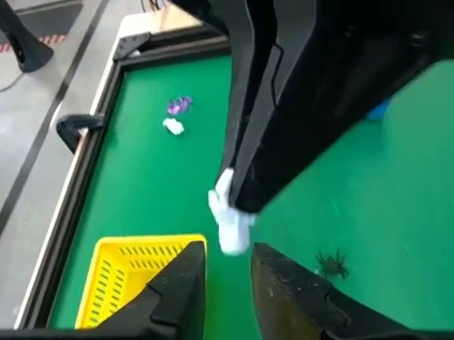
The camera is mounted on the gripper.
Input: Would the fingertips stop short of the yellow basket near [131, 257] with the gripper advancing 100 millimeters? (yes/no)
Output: yes
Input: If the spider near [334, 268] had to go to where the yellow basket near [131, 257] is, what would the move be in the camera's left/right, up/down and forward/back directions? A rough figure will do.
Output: left: 198 millimeters, up: 5 millimeters, forward: 31 millimeters
